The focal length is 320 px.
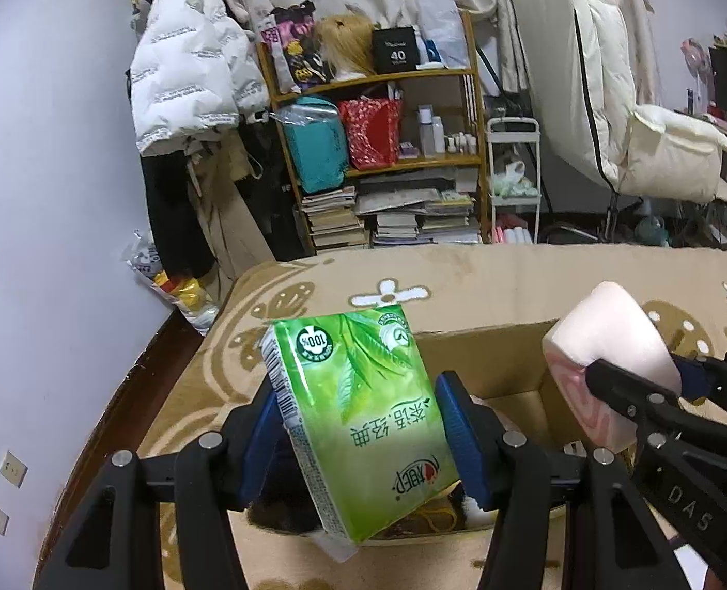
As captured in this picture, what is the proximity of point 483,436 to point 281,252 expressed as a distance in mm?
1213

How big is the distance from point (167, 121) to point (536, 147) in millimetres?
1116

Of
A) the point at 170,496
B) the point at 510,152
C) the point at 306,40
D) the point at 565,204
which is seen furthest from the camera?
the point at 565,204

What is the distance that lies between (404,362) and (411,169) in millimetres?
1083

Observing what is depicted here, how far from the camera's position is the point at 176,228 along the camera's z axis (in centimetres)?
89.2

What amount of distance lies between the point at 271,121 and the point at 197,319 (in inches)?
31.65

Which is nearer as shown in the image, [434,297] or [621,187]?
[434,297]

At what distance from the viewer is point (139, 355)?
99.8cm

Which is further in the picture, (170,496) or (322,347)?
(322,347)

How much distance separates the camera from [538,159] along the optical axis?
91.5 cm

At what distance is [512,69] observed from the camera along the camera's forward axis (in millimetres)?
881

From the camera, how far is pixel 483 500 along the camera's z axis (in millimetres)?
63

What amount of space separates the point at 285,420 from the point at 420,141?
1.188 m

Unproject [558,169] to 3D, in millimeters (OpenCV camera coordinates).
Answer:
(875, -566, 1158)

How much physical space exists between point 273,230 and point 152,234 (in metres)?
0.463

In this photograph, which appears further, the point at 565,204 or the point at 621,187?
the point at 565,204

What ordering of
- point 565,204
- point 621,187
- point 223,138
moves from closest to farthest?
point 621,187 → point 223,138 → point 565,204

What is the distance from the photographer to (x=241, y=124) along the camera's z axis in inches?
38.06

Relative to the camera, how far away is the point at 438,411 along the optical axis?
105mm

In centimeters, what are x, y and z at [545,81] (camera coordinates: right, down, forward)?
(57.1, -66.7, 70.8)

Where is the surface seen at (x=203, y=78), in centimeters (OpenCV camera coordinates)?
(-41.5, -56.5, 60.9)

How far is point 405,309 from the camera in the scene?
43.1cm

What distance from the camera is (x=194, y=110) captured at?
0.616 meters
